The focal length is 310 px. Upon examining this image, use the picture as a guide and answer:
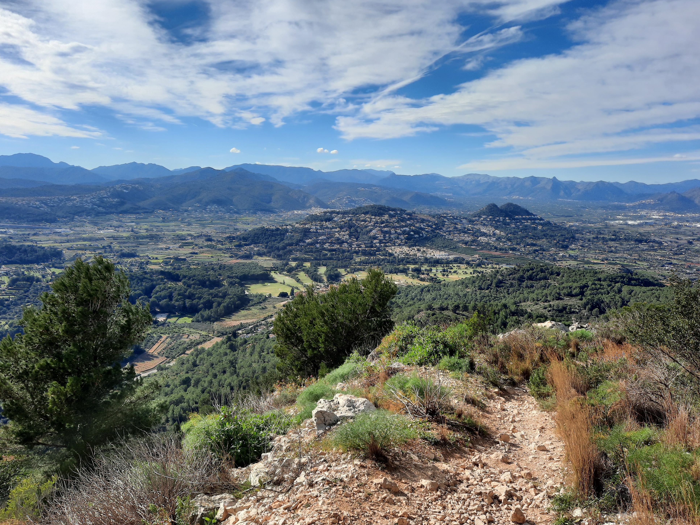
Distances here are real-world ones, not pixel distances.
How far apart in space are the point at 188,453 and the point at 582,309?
163ft

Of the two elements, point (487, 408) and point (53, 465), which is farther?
point (53, 465)

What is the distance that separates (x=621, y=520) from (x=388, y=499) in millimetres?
2041

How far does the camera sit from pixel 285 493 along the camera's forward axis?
3493 mm

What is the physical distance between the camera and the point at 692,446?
3.27m

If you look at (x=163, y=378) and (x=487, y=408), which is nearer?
(x=487, y=408)

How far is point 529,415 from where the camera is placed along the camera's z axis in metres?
5.21

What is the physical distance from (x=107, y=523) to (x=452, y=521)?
344cm

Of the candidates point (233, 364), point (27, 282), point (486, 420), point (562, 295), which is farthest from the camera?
point (27, 282)

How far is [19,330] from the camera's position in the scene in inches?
2159

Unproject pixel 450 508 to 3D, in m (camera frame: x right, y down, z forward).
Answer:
(1.01, 2.48, 3.16)

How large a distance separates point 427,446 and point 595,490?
179 centimetres

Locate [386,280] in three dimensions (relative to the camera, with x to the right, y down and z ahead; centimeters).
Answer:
(174, 86, 1467)

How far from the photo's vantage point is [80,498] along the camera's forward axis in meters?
3.40

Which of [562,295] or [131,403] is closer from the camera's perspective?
[131,403]

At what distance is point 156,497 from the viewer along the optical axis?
3460 millimetres

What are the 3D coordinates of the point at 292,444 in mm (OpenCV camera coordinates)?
(-820, 2596, 4489)

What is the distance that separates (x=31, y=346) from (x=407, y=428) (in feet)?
34.5

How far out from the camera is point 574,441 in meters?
3.32

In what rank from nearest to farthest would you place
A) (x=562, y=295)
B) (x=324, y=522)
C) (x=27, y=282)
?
(x=324, y=522) → (x=562, y=295) → (x=27, y=282)

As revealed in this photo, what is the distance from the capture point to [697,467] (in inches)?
111

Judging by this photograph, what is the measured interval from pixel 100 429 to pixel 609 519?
11209 mm

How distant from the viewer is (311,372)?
12.5 metres
